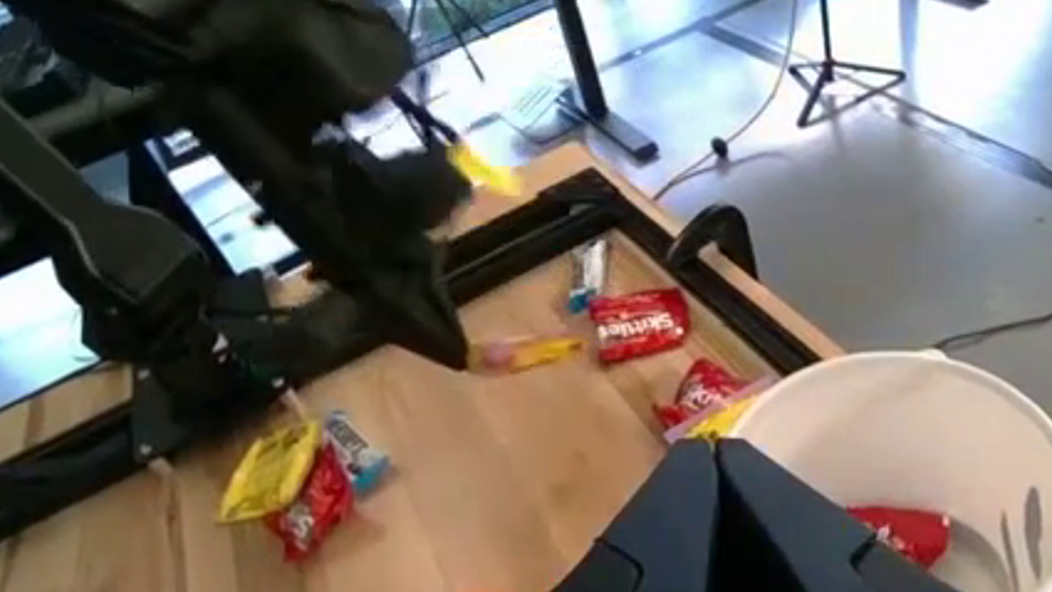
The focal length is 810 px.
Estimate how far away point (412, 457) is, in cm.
56.8
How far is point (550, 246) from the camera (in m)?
0.712
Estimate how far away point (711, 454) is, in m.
0.099
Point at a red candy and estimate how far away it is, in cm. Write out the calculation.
Location: (642, 320)
Endpoints: (596, 332), (686, 313)
Size in the image = sqrt((686 - 596)^2 + (332 - 313)^2) = 92 px
Physical size: about 6.9 cm
Depth = focal length * physical size / size in the image = 810 * 6.9 / 92 = 60.8 cm
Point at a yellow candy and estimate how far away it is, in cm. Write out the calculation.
Location: (273, 469)
Endpoints: (248, 518), (295, 425)
Size in the image = sqrt((295 - 248)^2 + (518 - 425)^2) = 104 px
Physical size: about 7.5 cm
Depth = focal length * physical size / size in the image = 810 * 7.5 / 104 = 58.4 cm
